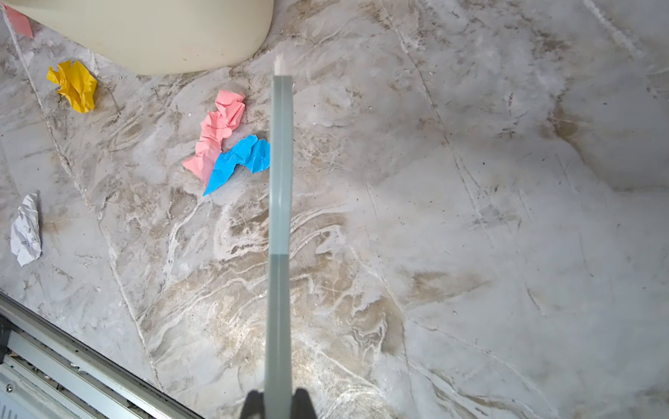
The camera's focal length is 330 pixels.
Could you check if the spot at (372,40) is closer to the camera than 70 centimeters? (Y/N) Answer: Y
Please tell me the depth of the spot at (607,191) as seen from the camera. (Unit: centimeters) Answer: Around 27.6 centimeters.
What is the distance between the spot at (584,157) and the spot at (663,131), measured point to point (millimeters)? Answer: Straight line: 46 millimeters.
